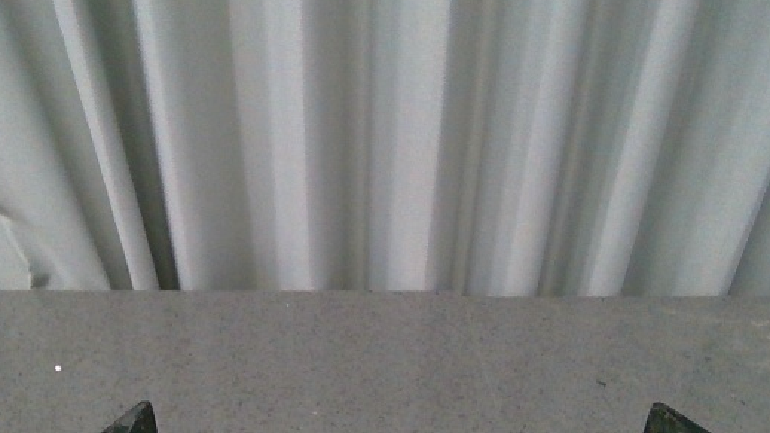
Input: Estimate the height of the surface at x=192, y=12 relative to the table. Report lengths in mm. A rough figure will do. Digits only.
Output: 292
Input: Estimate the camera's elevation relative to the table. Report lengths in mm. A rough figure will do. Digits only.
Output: 353
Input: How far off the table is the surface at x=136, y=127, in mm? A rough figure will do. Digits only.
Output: 180
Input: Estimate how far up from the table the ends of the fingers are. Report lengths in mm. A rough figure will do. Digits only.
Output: 282
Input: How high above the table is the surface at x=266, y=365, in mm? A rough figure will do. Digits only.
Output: 0
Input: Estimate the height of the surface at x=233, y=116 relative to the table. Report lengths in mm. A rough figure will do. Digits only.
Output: 188
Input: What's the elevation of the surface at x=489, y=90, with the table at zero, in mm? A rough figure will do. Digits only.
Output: 216
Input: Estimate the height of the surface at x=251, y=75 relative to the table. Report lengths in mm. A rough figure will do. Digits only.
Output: 231
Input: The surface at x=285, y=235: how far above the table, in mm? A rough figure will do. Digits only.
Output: 56
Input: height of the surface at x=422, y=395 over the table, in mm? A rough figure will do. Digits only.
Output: 0
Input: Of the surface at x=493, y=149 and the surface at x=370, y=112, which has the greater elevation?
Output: surface at x=370, y=112
